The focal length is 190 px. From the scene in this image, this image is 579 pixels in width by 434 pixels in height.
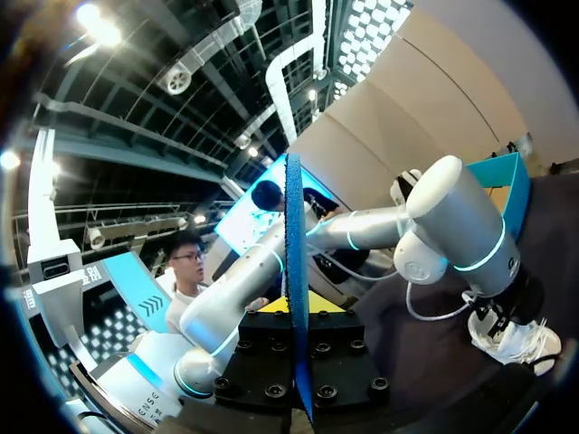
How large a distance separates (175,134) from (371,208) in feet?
20.092

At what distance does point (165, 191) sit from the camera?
18.705ft

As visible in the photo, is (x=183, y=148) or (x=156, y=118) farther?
(x=183, y=148)

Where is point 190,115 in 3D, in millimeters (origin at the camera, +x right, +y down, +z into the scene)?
(-3559, -3407, 4590)

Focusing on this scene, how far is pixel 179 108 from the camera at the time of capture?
4.119m

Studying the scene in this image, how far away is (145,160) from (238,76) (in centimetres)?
380.6

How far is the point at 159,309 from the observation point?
5.551 feet

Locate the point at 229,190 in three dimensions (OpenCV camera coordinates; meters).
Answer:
(-2.975, -1.306, 7.305)

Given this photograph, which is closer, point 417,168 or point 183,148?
point 417,168

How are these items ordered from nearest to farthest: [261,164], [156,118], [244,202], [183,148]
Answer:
[244,202]
[156,118]
[183,148]
[261,164]

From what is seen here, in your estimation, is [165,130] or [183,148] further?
[183,148]

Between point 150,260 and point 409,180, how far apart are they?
8731mm

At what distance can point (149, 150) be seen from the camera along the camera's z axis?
14.161 feet

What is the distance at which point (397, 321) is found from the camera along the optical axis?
1.854 feet

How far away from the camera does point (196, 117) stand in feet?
15.916

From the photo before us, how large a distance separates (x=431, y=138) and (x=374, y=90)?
3.030ft

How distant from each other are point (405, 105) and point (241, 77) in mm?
5176

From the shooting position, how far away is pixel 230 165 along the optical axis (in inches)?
282.85

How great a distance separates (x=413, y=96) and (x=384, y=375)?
97.93 inches

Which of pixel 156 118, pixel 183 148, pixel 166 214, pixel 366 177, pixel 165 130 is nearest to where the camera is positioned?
pixel 366 177

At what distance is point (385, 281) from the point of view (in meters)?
0.831

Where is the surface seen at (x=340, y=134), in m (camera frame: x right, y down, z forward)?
(0.417, -0.962, 1.899)

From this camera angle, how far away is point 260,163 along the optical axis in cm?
802.8
